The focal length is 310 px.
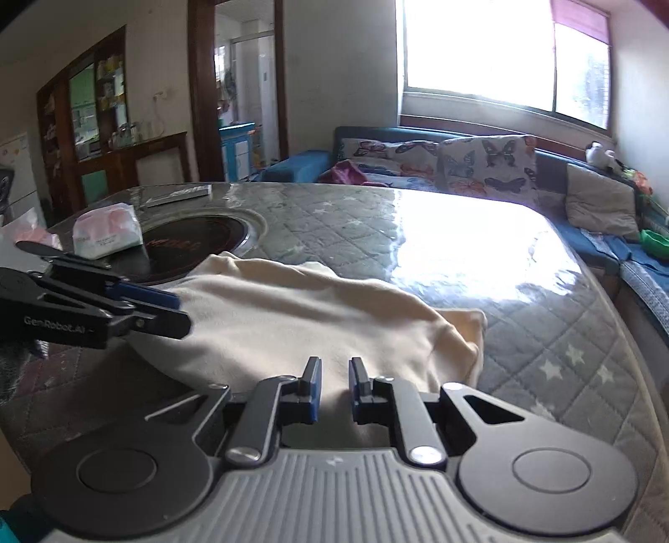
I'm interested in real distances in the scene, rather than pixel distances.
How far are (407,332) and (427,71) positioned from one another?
2.783m

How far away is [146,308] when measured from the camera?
6.57 inches

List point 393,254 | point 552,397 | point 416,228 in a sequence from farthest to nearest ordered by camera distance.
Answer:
point 416,228 > point 393,254 > point 552,397

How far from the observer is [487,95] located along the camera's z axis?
6.796 feet

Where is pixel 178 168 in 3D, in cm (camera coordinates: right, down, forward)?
(-135.5, -104.0, 229.4)

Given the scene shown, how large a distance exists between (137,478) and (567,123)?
3.086 m

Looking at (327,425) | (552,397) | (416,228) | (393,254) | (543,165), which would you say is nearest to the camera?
(327,425)

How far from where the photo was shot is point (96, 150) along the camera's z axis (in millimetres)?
3088

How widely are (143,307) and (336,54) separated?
214.7 cm

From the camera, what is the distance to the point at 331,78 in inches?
68.25

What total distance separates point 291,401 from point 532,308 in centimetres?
28.1

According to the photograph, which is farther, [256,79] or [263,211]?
[256,79]

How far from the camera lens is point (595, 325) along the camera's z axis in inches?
9.52

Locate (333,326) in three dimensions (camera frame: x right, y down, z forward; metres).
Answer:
(-0.002, 0.028, 0.231)

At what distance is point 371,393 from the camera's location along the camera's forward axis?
0.101 metres

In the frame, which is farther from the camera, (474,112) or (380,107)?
(474,112)

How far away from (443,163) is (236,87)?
3.220 m

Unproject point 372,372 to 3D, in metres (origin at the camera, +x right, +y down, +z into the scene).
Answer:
(0.021, 0.047, 0.169)

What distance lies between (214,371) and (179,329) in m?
0.041

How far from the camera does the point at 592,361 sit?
0.666 ft

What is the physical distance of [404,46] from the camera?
79.70 inches

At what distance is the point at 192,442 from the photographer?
56 mm

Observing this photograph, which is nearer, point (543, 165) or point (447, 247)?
point (447, 247)
